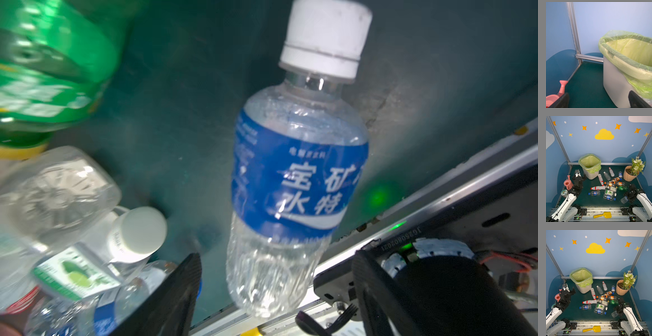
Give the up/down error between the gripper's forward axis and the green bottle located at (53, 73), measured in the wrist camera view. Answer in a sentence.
Looking through the wrist camera, the vertical separation between the gripper's forward line and the green bottle located at (53, 73) is 3.2 inches up.
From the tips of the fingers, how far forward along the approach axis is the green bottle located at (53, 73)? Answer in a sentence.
The approach-axis offset between the TCP and the green bottle located at (53, 73) is 1.5 inches.
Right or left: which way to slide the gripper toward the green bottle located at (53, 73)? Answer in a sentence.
For alignment with the green bottle located at (53, 73), the direction of travel is left.
